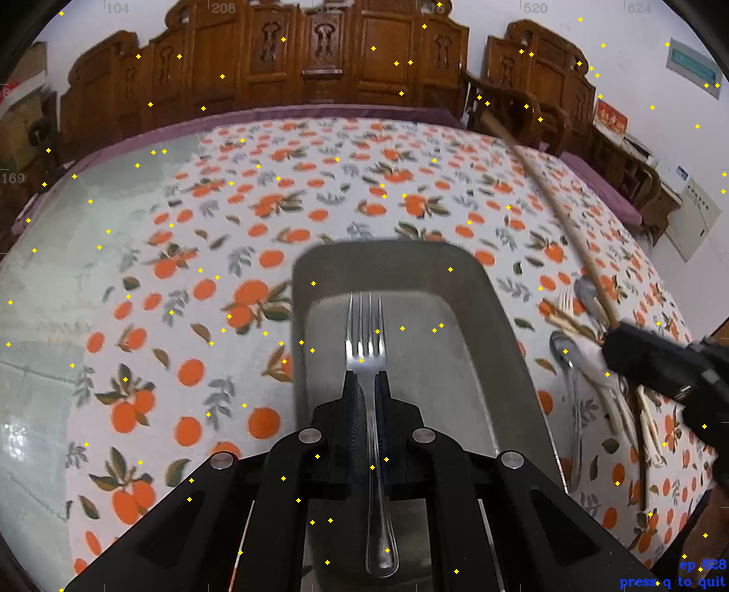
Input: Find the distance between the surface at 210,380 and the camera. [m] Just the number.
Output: 0.167
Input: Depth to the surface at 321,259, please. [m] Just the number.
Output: 0.181
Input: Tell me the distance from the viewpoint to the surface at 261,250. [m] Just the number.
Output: 0.245
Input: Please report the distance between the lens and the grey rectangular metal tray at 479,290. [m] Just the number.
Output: 0.181
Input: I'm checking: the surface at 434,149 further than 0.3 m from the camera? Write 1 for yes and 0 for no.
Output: 1
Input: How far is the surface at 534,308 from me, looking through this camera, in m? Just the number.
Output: 0.233
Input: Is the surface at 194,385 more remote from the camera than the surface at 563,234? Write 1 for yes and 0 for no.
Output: 0
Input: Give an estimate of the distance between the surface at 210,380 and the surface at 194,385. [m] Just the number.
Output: 0.013
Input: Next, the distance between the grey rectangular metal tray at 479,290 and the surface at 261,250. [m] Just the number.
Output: 0.185
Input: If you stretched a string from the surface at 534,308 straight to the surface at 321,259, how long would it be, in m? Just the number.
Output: 0.195
